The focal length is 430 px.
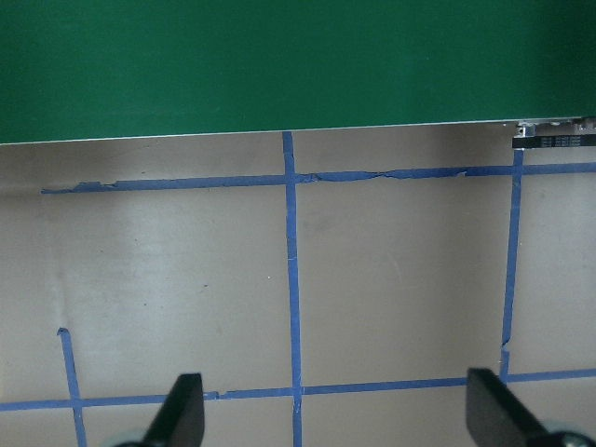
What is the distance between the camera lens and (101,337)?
465mm

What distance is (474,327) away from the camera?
48.1 centimetres

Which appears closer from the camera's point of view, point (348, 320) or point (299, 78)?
point (299, 78)

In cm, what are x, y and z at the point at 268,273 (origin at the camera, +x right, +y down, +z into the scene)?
(-3.3, 5.3, 45.9)

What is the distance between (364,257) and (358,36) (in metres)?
0.218

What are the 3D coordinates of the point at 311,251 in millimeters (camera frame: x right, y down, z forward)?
(12, 30, 457)

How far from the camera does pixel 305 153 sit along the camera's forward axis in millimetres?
437

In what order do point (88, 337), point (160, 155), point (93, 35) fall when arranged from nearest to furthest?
point (93, 35)
point (160, 155)
point (88, 337)

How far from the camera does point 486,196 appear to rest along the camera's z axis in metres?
0.453

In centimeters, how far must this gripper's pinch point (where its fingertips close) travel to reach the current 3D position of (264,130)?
24.3

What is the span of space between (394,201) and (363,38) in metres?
0.168

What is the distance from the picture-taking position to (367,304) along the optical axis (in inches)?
18.52

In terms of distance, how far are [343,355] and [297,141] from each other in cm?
23.9

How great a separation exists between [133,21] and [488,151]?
1.151 ft

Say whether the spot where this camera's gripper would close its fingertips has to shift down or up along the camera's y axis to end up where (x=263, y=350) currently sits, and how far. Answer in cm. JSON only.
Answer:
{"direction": "down", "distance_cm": 8.2}

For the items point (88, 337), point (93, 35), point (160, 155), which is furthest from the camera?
point (88, 337)

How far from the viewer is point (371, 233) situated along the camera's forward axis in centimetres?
45.6

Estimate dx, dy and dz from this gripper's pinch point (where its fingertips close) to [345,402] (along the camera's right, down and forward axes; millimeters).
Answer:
(39, 146, 332)

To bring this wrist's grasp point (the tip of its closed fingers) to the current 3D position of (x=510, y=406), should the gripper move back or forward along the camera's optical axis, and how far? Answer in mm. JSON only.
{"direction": "back", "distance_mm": 42}

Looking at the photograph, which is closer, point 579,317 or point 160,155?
point 160,155

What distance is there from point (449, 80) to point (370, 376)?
1.053ft

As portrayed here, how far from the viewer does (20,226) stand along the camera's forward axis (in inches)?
17.25

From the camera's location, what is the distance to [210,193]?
0.440 meters

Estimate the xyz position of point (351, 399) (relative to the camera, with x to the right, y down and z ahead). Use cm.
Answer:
(5.9, 20.0, 49.2)

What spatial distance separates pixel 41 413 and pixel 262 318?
0.884 ft

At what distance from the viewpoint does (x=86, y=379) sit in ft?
1.553
